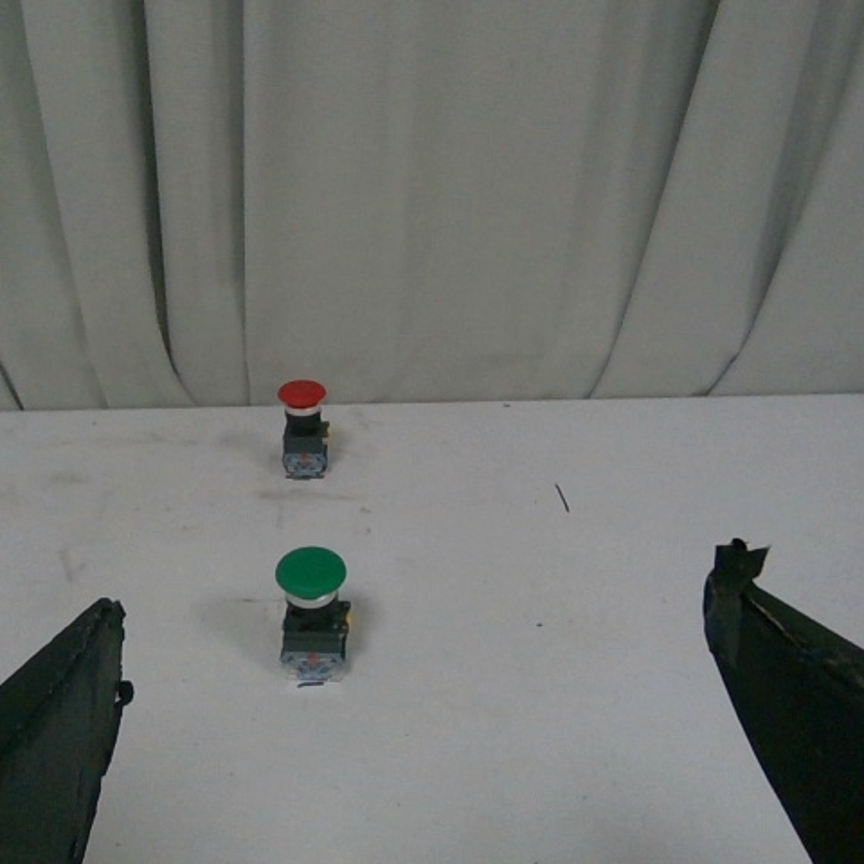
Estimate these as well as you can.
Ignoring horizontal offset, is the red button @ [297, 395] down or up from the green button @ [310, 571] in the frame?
up
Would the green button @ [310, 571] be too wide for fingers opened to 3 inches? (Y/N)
N
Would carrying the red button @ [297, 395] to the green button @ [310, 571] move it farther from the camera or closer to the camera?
closer
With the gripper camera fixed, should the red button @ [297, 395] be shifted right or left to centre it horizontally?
right
